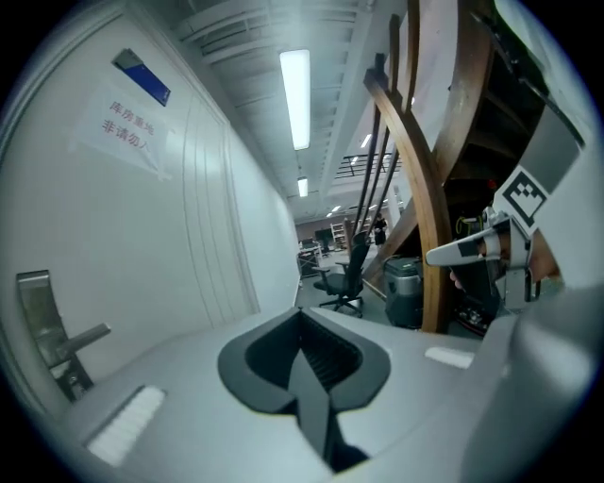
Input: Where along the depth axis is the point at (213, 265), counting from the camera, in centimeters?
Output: The point at (213, 265) sits about 51.9 centimeters away.
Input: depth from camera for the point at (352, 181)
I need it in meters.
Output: 2.998 meters, roughly.
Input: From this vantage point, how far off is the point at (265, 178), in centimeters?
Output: Maybe 169.0 centimeters.
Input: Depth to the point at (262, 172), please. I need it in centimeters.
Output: Maybe 160.0 centimeters.
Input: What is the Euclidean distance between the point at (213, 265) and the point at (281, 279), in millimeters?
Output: The distance is about 1048 millimeters.
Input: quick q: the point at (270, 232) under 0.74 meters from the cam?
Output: nope
